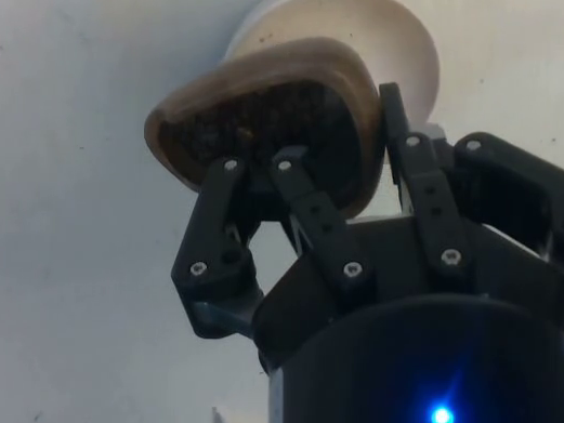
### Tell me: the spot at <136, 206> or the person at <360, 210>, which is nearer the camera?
I don't see the person anywhere in the frame.

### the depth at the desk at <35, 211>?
~43.9 cm

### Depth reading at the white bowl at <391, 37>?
~36.0 cm

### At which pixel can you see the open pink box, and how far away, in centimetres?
I can't spot any open pink box.

